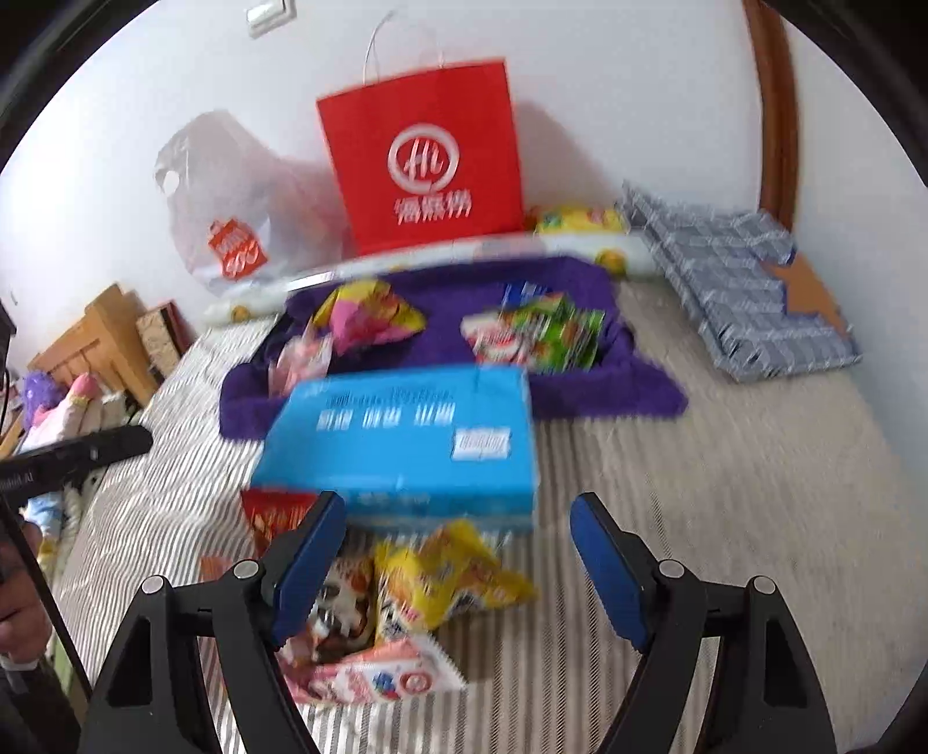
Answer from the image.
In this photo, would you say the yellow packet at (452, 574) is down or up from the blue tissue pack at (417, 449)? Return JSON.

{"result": "down"}

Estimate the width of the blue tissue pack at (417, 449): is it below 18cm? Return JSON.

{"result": true}

